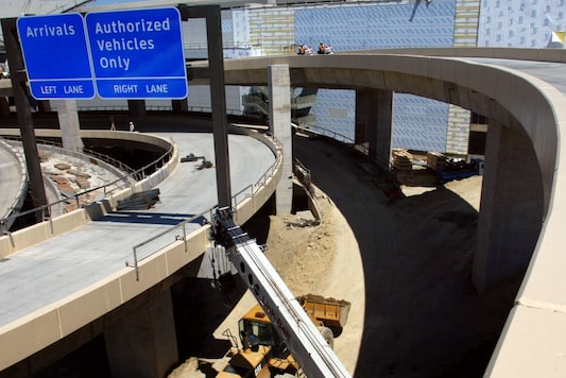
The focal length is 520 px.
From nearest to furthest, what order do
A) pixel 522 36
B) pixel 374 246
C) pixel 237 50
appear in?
pixel 374 246
pixel 522 36
pixel 237 50

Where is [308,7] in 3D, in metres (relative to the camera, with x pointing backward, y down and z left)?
(-56.99, -19.50, -2.79)

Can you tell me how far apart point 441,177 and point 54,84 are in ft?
103

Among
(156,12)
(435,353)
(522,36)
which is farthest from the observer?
(522,36)

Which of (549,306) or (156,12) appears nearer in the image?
(549,306)

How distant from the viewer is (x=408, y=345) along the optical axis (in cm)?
2113

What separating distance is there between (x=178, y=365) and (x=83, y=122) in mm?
46634

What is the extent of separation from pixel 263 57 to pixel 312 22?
55.2 ft

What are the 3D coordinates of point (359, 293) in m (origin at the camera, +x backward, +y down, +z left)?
(-25.75, 5.30, -3.88)

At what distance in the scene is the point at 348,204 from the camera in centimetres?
3653

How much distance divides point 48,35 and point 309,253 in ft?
58.6

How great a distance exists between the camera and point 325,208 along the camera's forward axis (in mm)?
35133

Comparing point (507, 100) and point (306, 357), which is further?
point (507, 100)

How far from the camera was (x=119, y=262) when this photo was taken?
15220 mm

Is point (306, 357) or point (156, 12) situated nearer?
point (306, 357)

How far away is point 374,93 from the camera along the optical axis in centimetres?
4473

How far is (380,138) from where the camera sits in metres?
44.9

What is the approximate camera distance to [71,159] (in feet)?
136

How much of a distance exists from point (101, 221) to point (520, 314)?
18.1 metres

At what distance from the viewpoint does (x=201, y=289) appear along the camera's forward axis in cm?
2626

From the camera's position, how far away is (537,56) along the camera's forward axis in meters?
30.2

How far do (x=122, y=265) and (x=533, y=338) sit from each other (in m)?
13.2

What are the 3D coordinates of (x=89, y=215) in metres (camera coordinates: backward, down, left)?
(-19.67, 1.00, 7.34)
